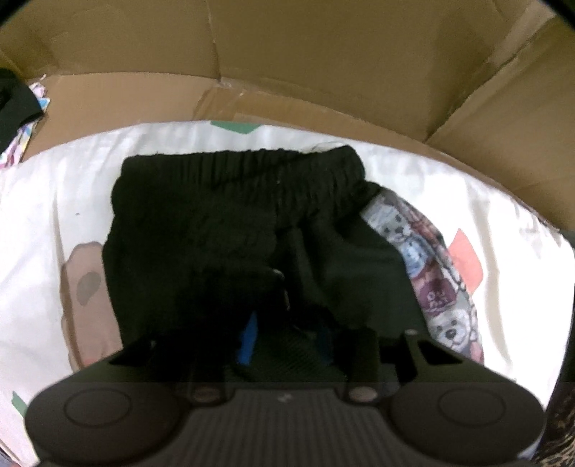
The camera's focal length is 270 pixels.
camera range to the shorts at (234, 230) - 14.7 cm
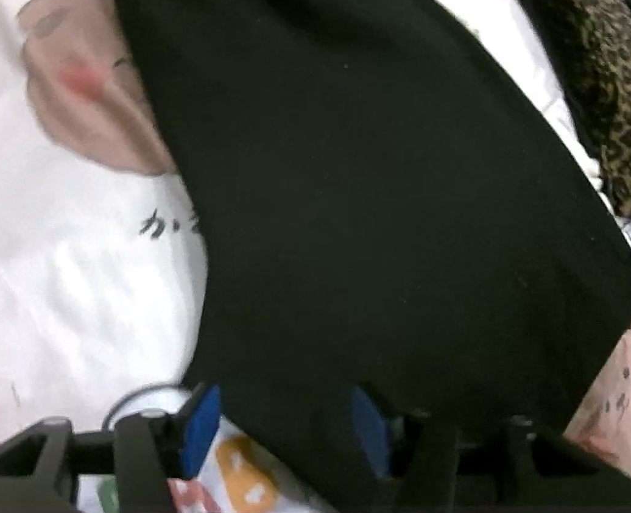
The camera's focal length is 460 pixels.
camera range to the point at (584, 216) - 36.0 cm
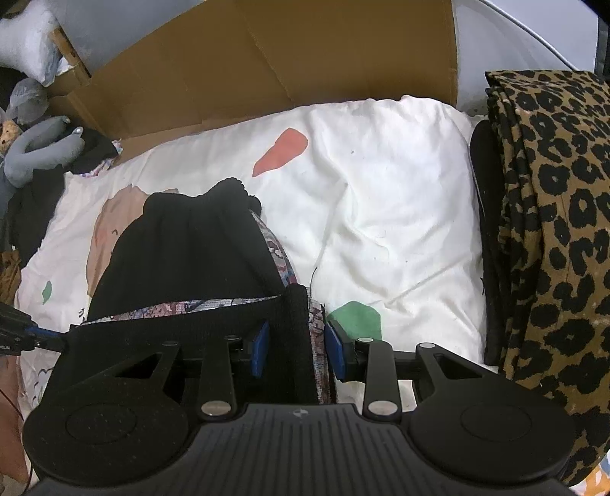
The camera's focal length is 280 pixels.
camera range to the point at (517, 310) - 12.4 cm
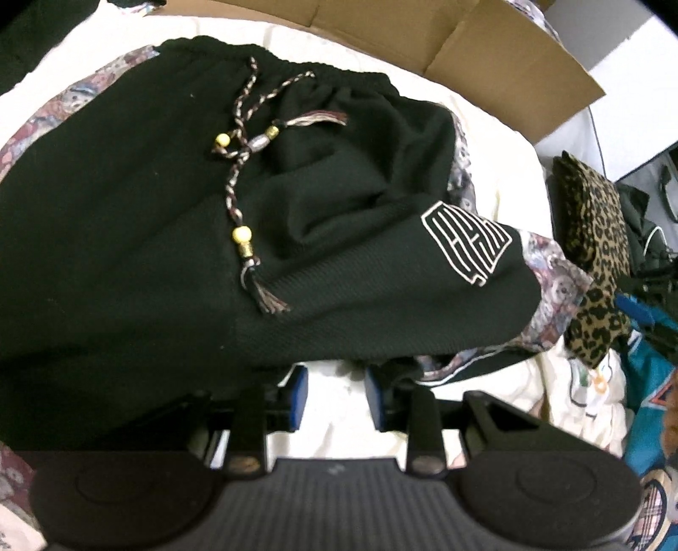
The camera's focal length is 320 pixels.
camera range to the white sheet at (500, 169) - 32.4 cm
